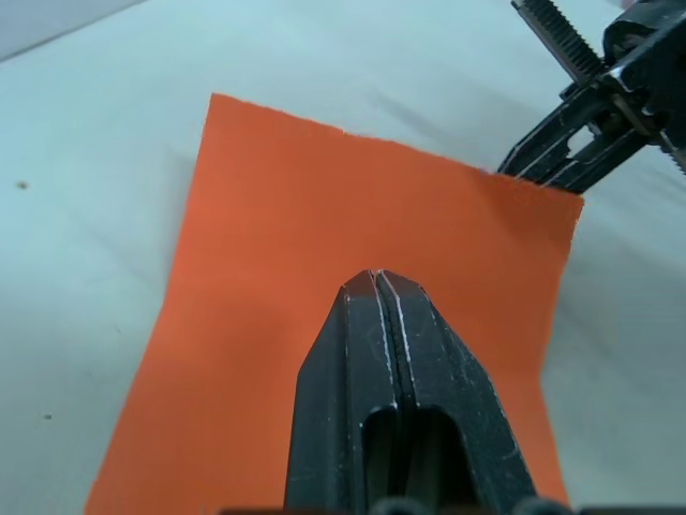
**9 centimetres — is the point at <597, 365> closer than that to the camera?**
no

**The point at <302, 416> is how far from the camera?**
About 6 centimetres.

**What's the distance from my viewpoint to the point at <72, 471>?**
The point at <72, 471> sits about 11 centimetres away.

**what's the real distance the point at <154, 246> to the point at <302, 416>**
Just about 11 centimetres.

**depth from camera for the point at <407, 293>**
It's about 8 centimetres away.

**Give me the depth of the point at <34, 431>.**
11 centimetres.

